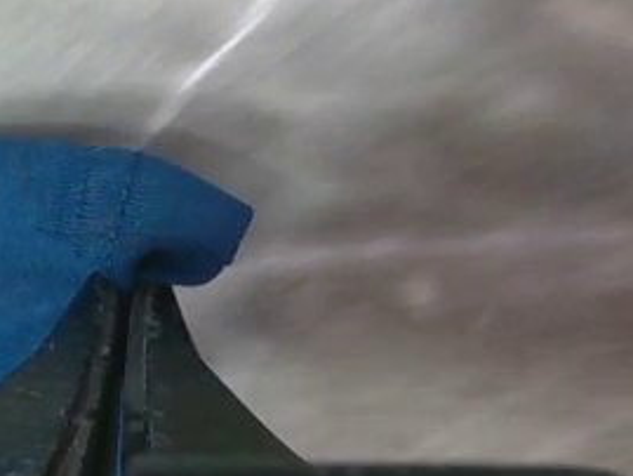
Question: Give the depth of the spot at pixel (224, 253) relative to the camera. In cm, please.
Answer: about 15.9 centimeters

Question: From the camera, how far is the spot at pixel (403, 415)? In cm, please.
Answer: about 18.9 centimeters

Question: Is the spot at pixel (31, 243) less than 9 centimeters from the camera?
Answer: no

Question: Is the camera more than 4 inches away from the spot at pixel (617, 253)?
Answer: yes

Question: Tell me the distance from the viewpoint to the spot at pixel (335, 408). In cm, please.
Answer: about 18.6 centimeters

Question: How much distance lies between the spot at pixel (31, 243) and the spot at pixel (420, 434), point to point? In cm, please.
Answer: about 8.8 centimeters

